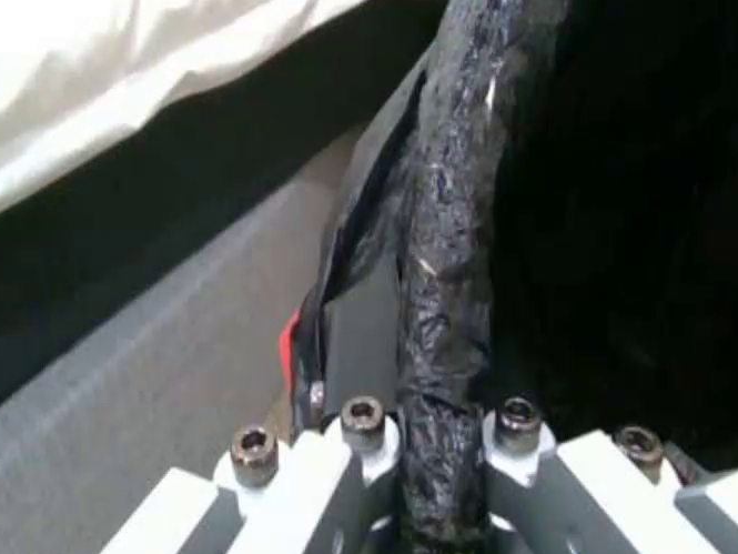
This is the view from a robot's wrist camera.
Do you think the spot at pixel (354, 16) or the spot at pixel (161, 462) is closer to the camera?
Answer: the spot at pixel (161, 462)
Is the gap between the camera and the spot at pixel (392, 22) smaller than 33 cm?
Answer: no
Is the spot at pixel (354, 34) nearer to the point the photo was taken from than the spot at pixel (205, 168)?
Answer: no
